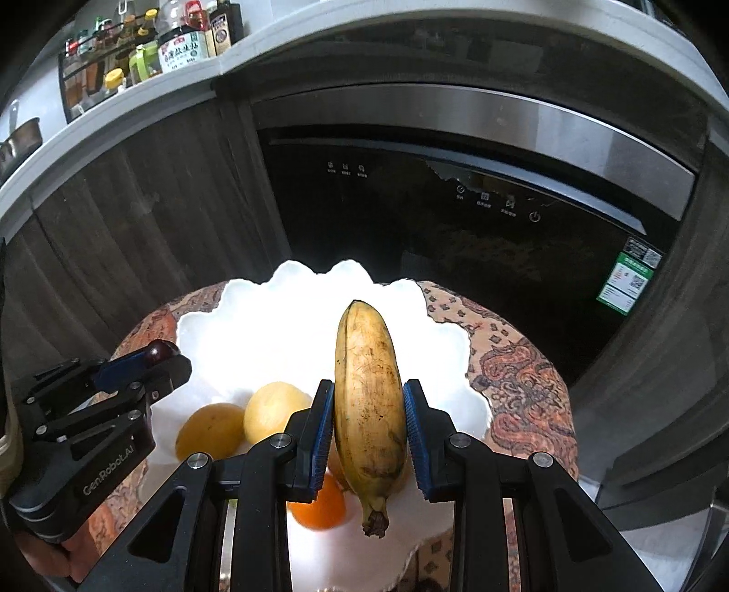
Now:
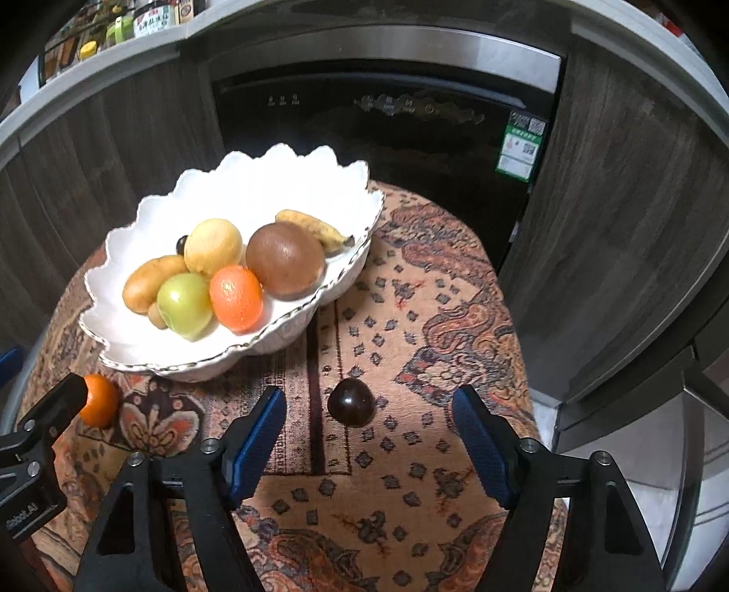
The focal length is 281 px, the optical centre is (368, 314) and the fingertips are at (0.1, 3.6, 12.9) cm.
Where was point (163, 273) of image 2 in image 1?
[220, 435]
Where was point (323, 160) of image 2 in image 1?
[407, 297]
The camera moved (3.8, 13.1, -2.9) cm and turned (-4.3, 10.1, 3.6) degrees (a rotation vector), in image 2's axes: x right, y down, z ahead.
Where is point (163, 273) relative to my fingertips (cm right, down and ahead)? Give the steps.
In image 1: (220, 435)
Lens distortion: too large to triangulate
Depth by eye ≈ 20.3 cm
Right of the camera ≈ -18.6 cm
Down from the camera ≈ -3.7 cm
From the fingertips = (right, down, depth) - fingertips = (-18.6, -3.7, 20.3) - (0.1, 3.6, 12.9) = (-18.7, -7.3, 7.4) cm
Between the fingers? no
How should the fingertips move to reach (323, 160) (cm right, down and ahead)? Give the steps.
In image 1: (407, 297)
Lens distortion: too large to triangulate
Depth by eye ≈ 25.9 cm
Right of the camera ≈ -4.7 cm
Down from the camera ≈ -16.0 cm
From the fingertips = (right, down, depth) - fingertips = (-4.7, -16.0, 25.9) - (0.1, 3.6, 12.9) = (-4.8, -19.6, 13.0) cm
Between the fingers? no
